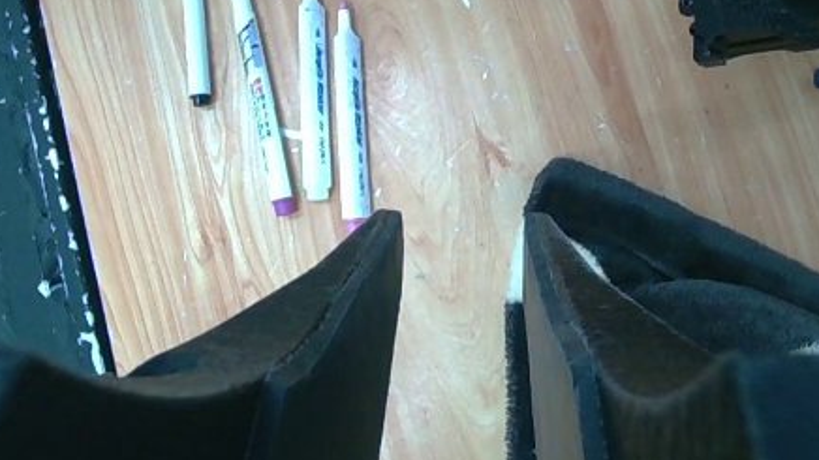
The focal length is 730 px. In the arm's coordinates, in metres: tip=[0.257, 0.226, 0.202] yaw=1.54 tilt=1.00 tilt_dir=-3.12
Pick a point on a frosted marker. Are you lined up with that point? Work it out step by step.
Frosted marker: pixel (262, 102)
Where the gripper would land if it went straight down: (510, 231)
Offset right in the picture ≈ -0.117 m
Offset up in the picture ≈ 0.059 m
Picture right, in the arm's axes = (cos(yaw), sin(yaw)) = (cos(1.54), sin(1.54)) = (0.031, 1.000)
Picture up, in the arm's axes = (-sin(yaw), cos(yaw)) = (-1.000, 0.031)
Move = offset right · picture right + offset up · picture up = -0.117 · (0.031, 1.000) + 0.059 · (-1.000, 0.031) = (-0.063, -0.115) m
Goal = tip + move = (0.257, 0.226) + (-0.063, -0.115) = (0.194, 0.111) m
Distance to move = √((-0.063)² + (-0.115)²) = 0.131 m
Lined up (within 0.02 m)? 0.131 ≥ 0.02, so no
